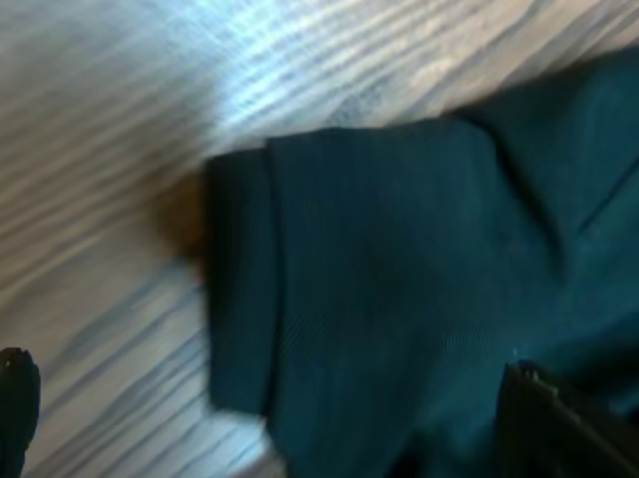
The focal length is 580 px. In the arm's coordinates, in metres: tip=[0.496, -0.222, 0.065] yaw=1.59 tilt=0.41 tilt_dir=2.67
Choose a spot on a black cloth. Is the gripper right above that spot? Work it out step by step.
Black cloth: at (578, 228)
Where the gripper would land: (228, 293)
Offset right in the image ≈ 0.101 m
Offset up in the image ≈ 0.014 m
Image right, in the arm's axes = (cos(yaw), sin(yaw)) = (cos(1.59), sin(1.59)) = (-0.019, 1.000)
Image up, in the arm's axes = (-sin(yaw), cos(yaw)) = (-1.000, -0.019)
Move = offset right × image right + offset up × image up = 0.101 × (-0.019, 1.000) + 0.014 × (-1.000, -0.019) = (-0.016, 0.101) m
Target = tip + move = (0.496, -0.222) + (-0.016, 0.101) = (0.480, -0.121) m
Length of the move = √((-0.016)² + 0.101²) = 0.102 m
Lined up (within 0.02 m)? 0.102 ≥ 0.02, so no
